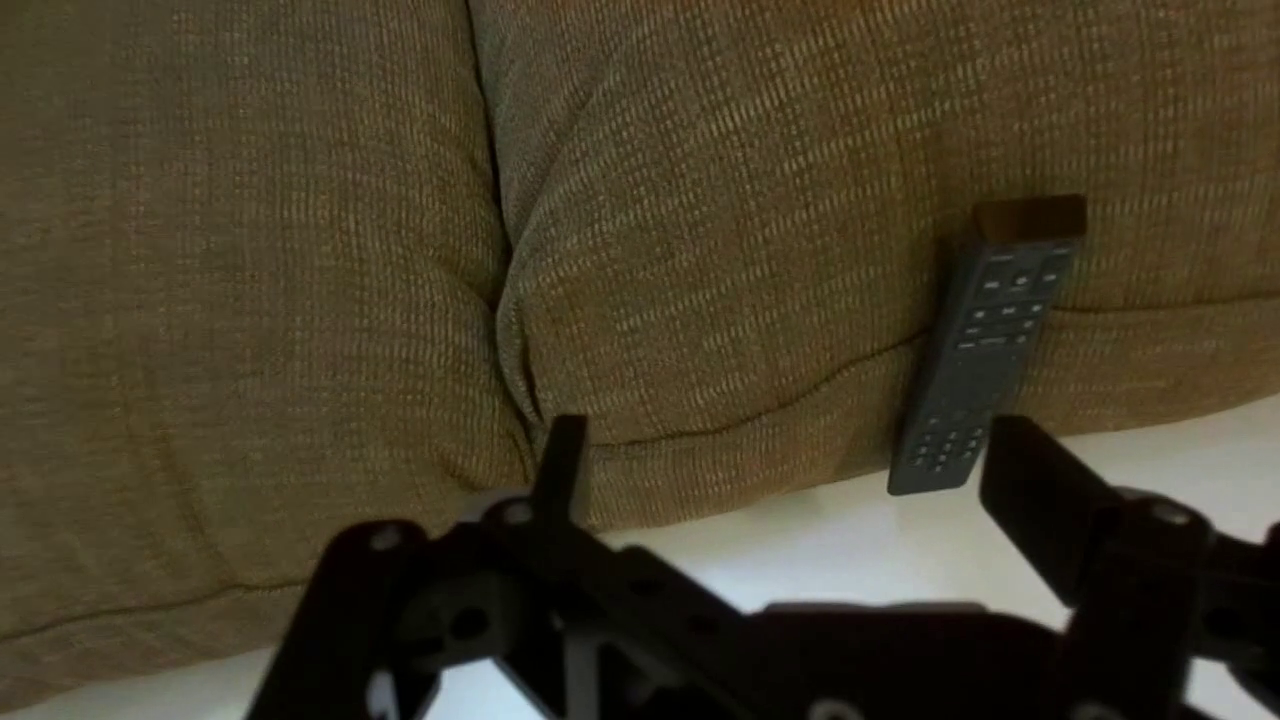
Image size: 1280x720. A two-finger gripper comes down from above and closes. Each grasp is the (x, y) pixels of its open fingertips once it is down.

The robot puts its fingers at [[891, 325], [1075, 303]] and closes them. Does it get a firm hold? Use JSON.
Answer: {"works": true}

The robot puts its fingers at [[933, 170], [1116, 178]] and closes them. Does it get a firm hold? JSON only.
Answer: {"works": false, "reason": "slips"}

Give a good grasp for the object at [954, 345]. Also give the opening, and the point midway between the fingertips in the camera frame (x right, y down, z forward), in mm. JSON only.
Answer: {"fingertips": [[909, 323], [1053, 313]], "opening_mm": 66, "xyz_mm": [150, -20, 326]}

